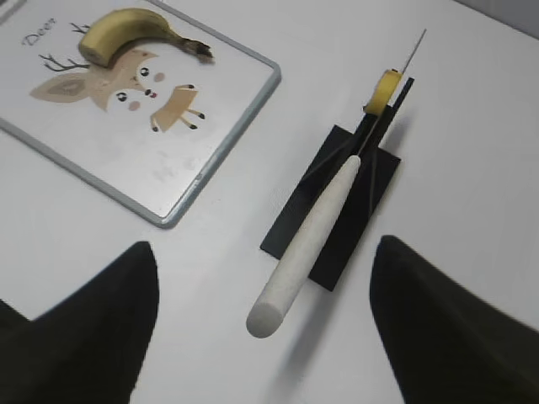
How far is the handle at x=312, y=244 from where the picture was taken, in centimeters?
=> Maybe 24.8 centimeters.
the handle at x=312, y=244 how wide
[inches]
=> Around 0.8 inches, I'd say.
